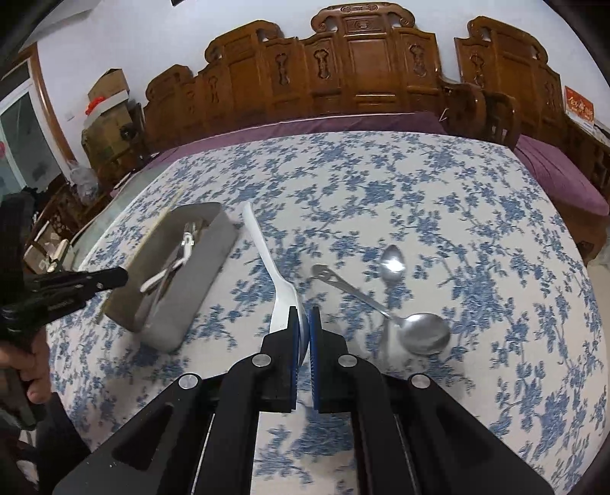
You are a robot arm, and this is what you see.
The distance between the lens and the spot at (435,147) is 41.2 centimetres.
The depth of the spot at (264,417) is 16.6 centimetres.
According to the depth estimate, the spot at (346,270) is 25.4 centimetres from the camera.
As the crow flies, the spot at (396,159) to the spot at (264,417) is 45.1 centimetres.
